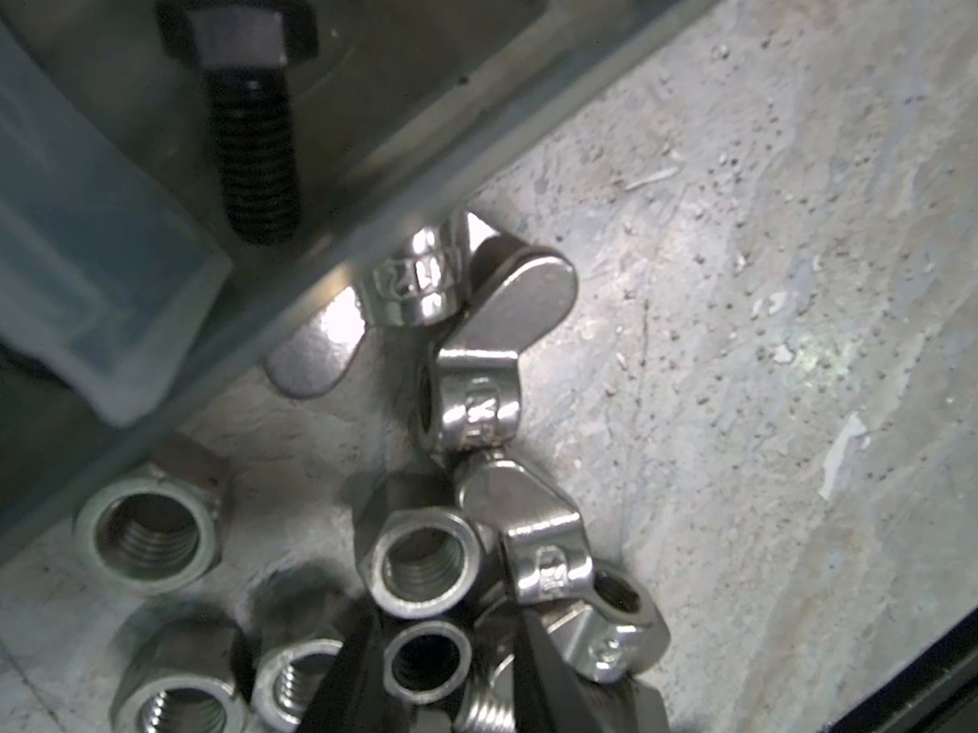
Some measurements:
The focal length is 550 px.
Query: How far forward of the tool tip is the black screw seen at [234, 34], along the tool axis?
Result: Looks like 1.4 cm.
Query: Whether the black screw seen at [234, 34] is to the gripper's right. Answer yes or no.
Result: no
